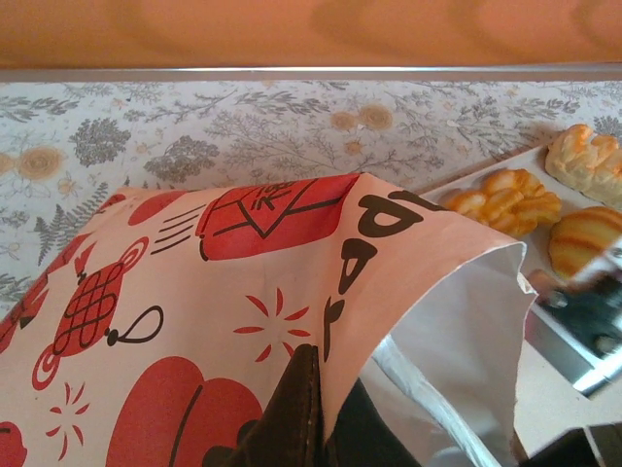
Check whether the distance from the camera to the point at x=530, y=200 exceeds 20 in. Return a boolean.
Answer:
false
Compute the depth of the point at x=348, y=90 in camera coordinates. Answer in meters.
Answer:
The point at x=348, y=90 is at a depth of 0.458 m.
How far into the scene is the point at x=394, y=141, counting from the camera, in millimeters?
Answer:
The point at x=394, y=141 has a depth from the camera of 428 mm.
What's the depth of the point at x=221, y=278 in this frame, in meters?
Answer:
The distance between the lens and the point at x=221, y=278 is 0.163 m.
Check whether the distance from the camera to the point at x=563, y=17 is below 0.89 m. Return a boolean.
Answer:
true
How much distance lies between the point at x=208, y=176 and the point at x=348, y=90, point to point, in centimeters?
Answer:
Measured point to point, the point at x=208, y=176 and the point at x=348, y=90 are 20.2 cm apart.
